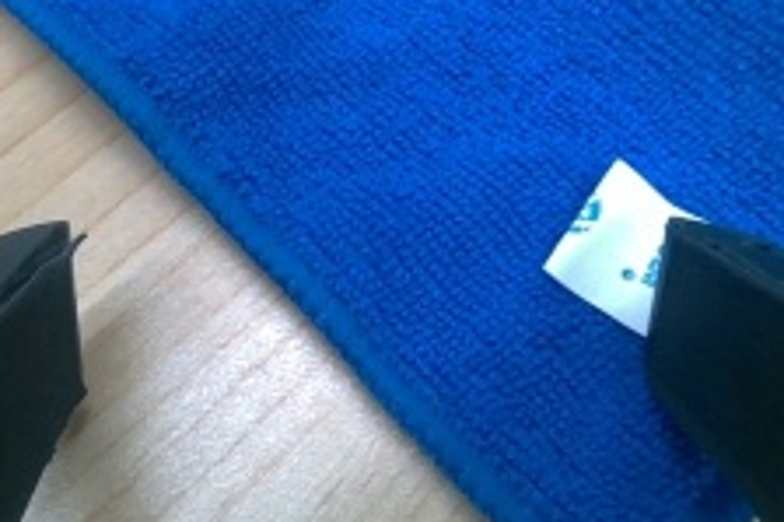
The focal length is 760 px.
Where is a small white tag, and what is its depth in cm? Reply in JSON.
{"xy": [607, 257], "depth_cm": 10.4}
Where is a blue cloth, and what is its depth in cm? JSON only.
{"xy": [404, 1], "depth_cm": 12.1}
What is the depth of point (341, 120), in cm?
10.7
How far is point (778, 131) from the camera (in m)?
0.103
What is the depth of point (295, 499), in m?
0.098
